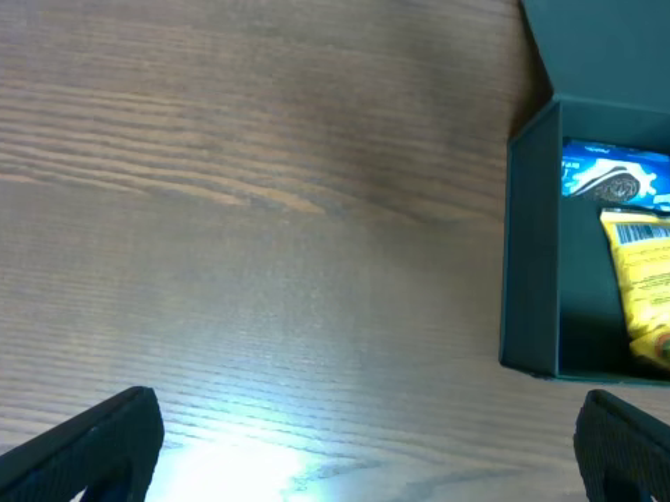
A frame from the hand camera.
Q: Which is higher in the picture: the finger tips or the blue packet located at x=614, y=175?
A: the blue packet located at x=614, y=175
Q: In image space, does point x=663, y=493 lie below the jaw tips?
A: yes
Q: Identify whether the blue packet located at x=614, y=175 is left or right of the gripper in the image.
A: right
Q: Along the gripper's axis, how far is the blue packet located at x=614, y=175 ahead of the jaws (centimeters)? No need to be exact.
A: approx. 25 cm
